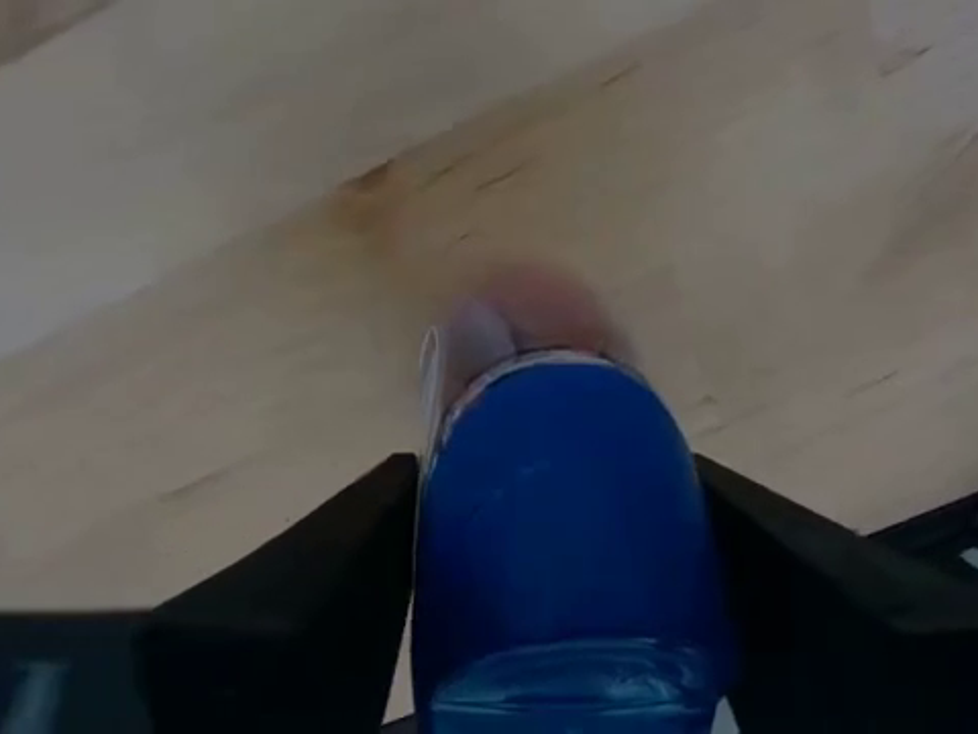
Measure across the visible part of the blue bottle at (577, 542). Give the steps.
Physical size ≈ 3.7 cm
Endpoints: (416, 542), (714, 542)
Size in pixels = 714 - 416 = 298 px
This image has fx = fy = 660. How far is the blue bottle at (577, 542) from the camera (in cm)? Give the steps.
Distance = focal length × physical size / size in pixels = 660 × 3.7 / 298 = 8.2 cm
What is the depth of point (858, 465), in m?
0.183
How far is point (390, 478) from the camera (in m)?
0.093
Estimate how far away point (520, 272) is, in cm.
15.1
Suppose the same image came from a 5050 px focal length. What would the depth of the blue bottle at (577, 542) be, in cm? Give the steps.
Distance = focal length × physical size / size in pixels = 5050 × 3.7 / 298 = 62.7 cm
